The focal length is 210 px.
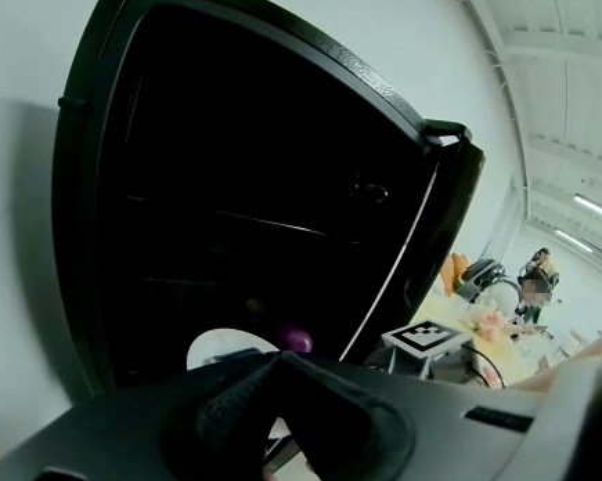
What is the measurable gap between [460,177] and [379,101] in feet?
0.476

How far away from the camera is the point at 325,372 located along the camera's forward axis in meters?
0.078

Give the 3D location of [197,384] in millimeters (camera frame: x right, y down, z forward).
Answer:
(-36, 52, 59)

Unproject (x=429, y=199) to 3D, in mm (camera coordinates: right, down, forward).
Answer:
(177, -56, 269)

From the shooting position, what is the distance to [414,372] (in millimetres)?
140

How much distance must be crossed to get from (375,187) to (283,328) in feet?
0.834

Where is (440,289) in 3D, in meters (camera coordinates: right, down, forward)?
(1.071, 0.359, 1.447)

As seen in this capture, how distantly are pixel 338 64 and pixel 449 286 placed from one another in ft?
6.462

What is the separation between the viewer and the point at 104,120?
8.8cm

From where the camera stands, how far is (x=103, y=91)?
3.16 inches

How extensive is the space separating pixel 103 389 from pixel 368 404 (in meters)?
0.312

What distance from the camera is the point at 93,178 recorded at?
3.84 inches

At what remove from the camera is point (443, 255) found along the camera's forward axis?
257mm

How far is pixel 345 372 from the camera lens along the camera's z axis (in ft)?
0.255

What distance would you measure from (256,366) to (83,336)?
0.199 meters

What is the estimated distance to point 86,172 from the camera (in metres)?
0.093

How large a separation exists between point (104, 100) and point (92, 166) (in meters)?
0.045

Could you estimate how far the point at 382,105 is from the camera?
0.183m
